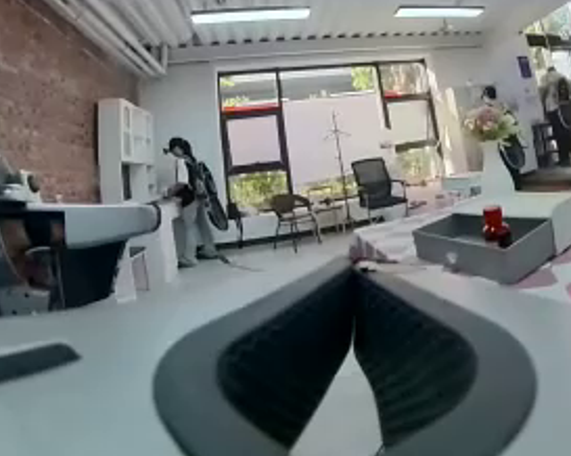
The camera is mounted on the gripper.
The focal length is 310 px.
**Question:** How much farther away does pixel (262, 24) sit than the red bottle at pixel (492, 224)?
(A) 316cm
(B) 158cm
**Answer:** (A)

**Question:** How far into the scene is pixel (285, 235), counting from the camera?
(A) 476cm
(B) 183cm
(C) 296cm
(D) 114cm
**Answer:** (A)

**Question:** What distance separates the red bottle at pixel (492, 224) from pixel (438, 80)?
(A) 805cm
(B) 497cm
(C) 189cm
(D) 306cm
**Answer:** (B)

